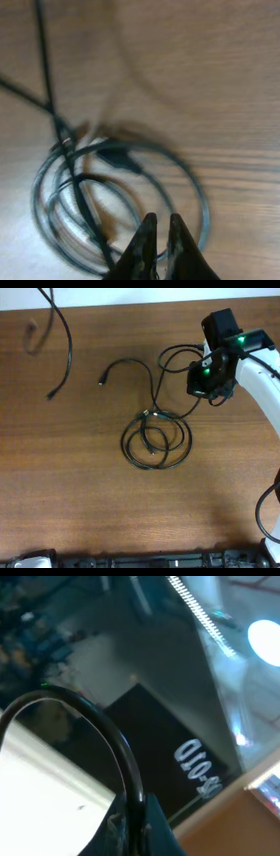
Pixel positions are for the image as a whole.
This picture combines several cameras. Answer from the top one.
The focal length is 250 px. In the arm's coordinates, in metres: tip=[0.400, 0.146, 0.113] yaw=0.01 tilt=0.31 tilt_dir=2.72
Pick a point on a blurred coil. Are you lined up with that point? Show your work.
Blurred coil: pixel (64, 195)
Where the gripper would land: (204, 138)
Gap right in the image ≈ -0.147 m
Gap up in the image ≈ -0.078 m
Image right, in the arm's axes = (cos(yaw), sin(yaw)) = (cos(0.01), sin(0.01)) = (1.000, 0.010)
Image up, in the arm's axes = (-sin(yaw), cos(yaw)) = (-0.010, 1.000)
Move = gap right × image right + gap up × image up = -0.147 × (1.000, 0.010) + (-0.078) × (-0.010, 1.000) = (-0.146, -0.079) m
Target = tip + move = (0.400, 0.146) + (-0.146, -0.079) = (0.254, 0.067) m
Length of the move = √((-0.146)² + (-0.079)²) = 0.166 m
Lined up (within 0.02 m)? 0.166 ≥ 0.02, so no
